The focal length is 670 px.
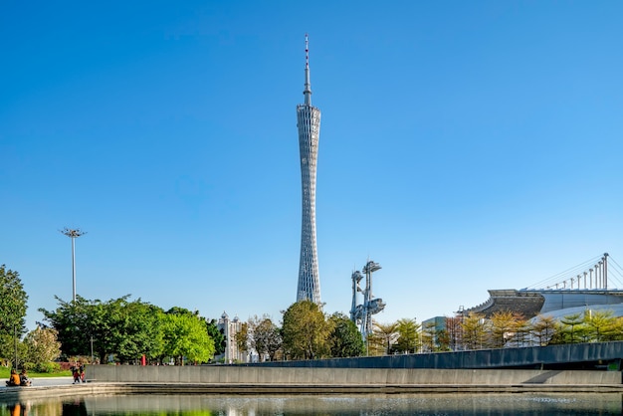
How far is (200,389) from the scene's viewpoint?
28969mm

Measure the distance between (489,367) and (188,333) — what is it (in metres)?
30.4

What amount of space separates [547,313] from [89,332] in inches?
2129

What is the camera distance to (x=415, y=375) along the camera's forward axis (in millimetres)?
30969

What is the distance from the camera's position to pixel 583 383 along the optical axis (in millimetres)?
32250

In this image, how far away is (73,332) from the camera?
44500 millimetres

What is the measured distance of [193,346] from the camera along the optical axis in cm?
6100

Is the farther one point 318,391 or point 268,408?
point 318,391

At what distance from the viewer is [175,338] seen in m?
59.7

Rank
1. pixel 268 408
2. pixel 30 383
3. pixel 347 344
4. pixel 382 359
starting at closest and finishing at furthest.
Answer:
pixel 268 408, pixel 30 383, pixel 382 359, pixel 347 344

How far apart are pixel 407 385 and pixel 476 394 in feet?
9.99

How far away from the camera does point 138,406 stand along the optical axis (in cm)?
2333

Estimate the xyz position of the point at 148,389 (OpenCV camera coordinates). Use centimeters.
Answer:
(-705, 787, 2897)

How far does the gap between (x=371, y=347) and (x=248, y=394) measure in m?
48.5

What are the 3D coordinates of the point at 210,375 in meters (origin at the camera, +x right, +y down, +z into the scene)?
(-4.64, 7.70, 30.72)

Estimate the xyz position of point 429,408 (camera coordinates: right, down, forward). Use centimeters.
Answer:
(410, 697, 2323)

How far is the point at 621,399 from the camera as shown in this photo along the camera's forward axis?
27.0 meters

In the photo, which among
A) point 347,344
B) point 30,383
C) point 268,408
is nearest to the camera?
point 268,408

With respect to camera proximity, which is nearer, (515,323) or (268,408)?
(268,408)

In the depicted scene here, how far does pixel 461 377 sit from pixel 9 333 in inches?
1200

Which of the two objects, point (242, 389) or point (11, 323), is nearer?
point (242, 389)

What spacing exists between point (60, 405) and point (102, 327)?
2084 cm

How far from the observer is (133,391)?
2883 centimetres
